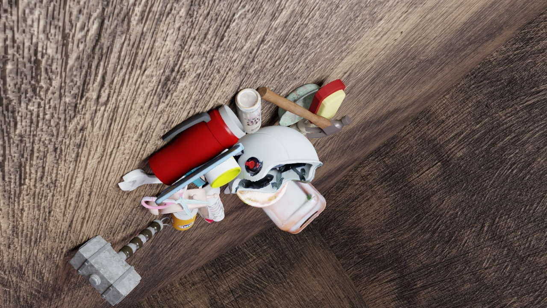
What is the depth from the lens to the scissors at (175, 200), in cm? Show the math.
Edges: (141, 200), (209, 203)
Real span across the line of sight ≈ 17.0 cm
Span in pixels = √((209 - 141)² + (203 - 200)²) = 68 px
Focal length ≈ 390 px
Distance from the camera = focal length · real span / span in pixels = 390 · 17.0 / 68 = 97.5 cm
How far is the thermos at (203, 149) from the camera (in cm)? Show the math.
Edges: (151, 169), (236, 115)
Real span across the line of sight ≈ 21.1 cm
Span in pixels = √((236 - 151)² + (169 - 115)²) = 101 px
Distance from the camera = focal length · real span / span in pixels = 390 · 21.1 / 101 = 81.5 cm
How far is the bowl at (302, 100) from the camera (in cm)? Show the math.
Edges: (310, 83), (282, 125)
Real span across the line of sight ≈ 13.6 cm
Span in pixels = √((310 - 282)² + (125 - 83)²) = 50 px
Distance from the camera = focal length · real span / span in pixels = 390 · 13.6 / 50 = 106.1 cm
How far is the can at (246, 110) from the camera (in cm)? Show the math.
Edges: (248, 88), (248, 133)
Real span across the line of sight ≈ 10.1 cm
Span in pixels = 133 - 88 = 45 px
Distance from the camera = focal length · real span / span in pixels = 390 · 10.1 / 45 = 87.5 cm
